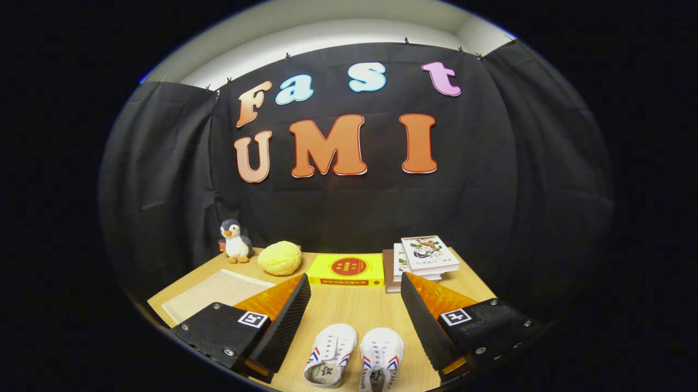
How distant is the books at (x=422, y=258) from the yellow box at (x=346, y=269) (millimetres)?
253mm
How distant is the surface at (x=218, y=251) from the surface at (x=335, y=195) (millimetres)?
970mm
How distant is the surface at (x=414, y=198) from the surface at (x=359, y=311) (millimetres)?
574mm
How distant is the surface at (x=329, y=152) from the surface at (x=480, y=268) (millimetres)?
1072mm
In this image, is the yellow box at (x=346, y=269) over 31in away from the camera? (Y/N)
N
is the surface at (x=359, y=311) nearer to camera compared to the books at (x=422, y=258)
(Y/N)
Y
